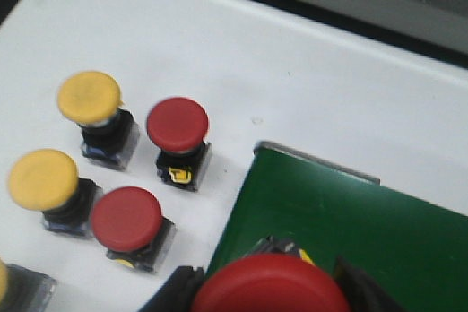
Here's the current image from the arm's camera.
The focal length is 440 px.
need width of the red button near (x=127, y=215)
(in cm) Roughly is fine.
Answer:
Approximately 4 centimetres.
